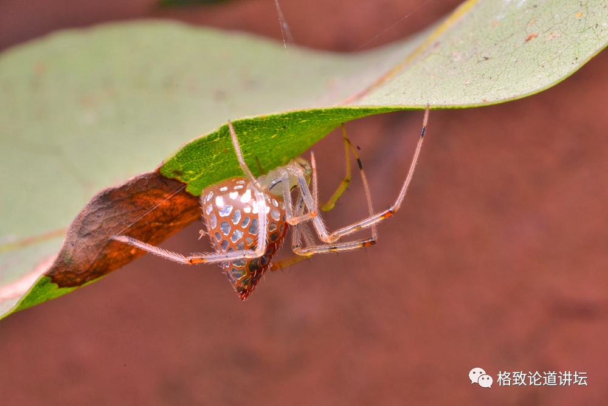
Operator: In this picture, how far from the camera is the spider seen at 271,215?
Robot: About 2.0 cm from the camera.
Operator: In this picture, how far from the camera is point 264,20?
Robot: About 2.7 cm from the camera.
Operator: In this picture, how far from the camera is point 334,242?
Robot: About 2.1 cm from the camera.
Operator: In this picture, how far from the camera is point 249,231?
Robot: About 1.9 cm from the camera.
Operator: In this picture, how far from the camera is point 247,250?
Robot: About 1.9 cm from the camera.
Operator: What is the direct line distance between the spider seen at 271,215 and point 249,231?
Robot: Roughly 0.1 cm.
